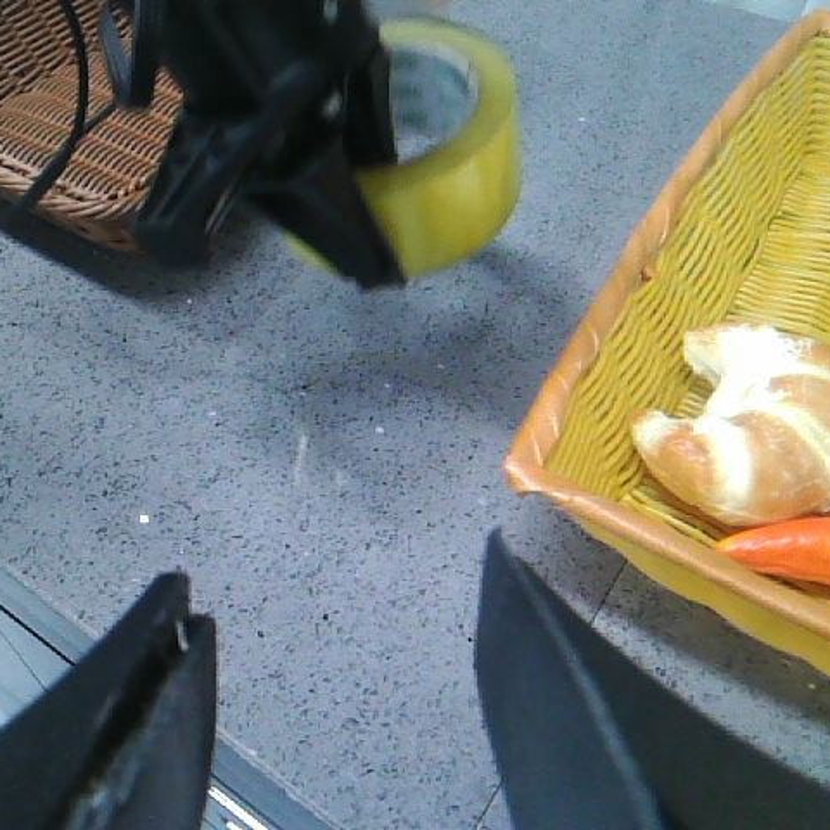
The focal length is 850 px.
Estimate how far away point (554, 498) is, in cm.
27.8
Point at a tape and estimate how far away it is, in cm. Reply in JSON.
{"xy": [459, 146], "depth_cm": 31.9}
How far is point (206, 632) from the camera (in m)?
0.098
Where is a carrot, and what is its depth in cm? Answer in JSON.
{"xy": [813, 554], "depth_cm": 30.4}
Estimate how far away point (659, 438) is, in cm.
32.4
